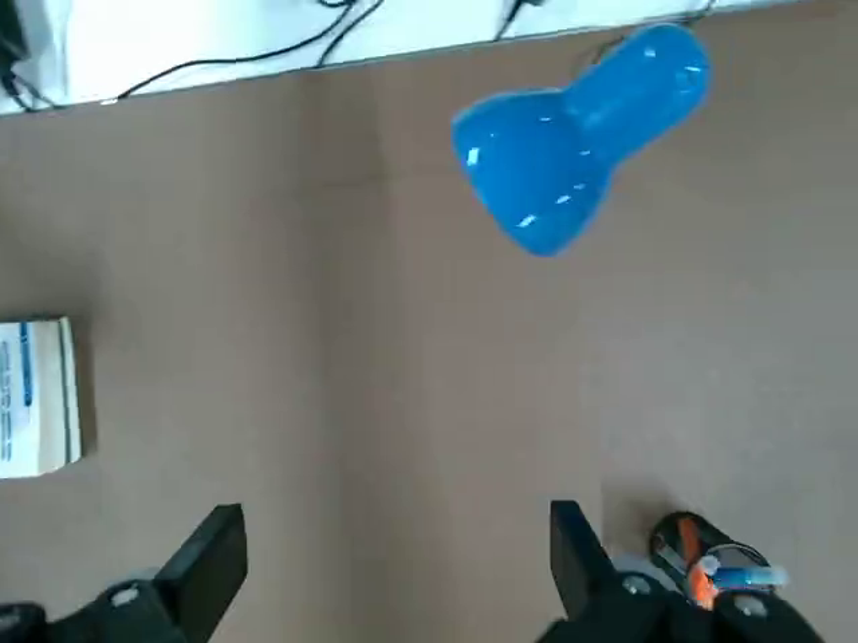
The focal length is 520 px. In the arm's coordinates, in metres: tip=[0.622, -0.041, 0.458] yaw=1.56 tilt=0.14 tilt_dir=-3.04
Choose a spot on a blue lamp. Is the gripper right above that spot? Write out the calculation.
Blue lamp: pixel (540, 153)
Where the gripper would land: (432, 380)
Offset right in the image ≈ 0.068 m
Offset up in the image ≈ 0.153 m
Image right, in the arm's axes = (cos(yaw), sin(yaw)) = (cos(1.56), sin(1.56)) = (0.011, 1.000)
Image up, in the arm's axes = (-sin(yaw), cos(yaw)) = (-1.000, 0.011)
Move = offset right * image right + offset up * image up = 0.068 * (0.011, 1.000) + 0.153 * (-1.000, 0.011) = (-0.152, 0.070) m
Target = tip + move = (0.622, -0.041) + (-0.152, 0.070) = (0.470, 0.029) m
Length of the move = sqrt((-0.152)^2 + 0.070^2) = 0.167 m
Lined up (within 0.02 m)? 0.167 >= 0.02, so no
